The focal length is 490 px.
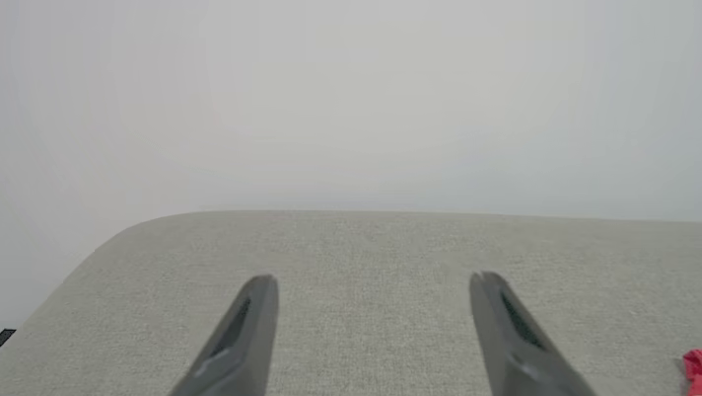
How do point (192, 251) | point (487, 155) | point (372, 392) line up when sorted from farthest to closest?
point (487, 155) → point (192, 251) → point (372, 392)

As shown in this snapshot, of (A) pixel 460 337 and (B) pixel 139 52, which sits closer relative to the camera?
(A) pixel 460 337

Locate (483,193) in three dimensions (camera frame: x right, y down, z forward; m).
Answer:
(0.160, -0.006, 0.579)

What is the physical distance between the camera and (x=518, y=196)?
0.58 meters

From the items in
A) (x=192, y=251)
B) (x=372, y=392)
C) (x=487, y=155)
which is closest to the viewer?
(x=372, y=392)

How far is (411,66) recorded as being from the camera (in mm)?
514

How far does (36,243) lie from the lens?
631 mm

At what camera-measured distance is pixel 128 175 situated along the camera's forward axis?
58.4 cm

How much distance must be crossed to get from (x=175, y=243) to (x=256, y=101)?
0.19 meters

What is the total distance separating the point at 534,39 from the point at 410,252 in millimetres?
276

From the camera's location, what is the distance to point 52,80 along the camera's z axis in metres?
0.53

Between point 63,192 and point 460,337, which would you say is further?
point 63,192

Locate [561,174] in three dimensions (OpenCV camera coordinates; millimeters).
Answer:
(252, -29, 567)

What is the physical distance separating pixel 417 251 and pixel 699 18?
399 millimetres

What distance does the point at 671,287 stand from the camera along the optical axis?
1.073ft

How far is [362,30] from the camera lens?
500 mm

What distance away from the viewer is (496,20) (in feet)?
1.61

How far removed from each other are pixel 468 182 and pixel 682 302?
0.29 metres

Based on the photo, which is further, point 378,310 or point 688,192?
point 688,192

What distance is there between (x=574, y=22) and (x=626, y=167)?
7.51 inches

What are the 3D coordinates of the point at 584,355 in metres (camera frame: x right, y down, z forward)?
(0.140, 0.095, 0.280)

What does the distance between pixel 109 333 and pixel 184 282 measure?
0.06 meters

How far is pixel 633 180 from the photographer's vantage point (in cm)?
56.9
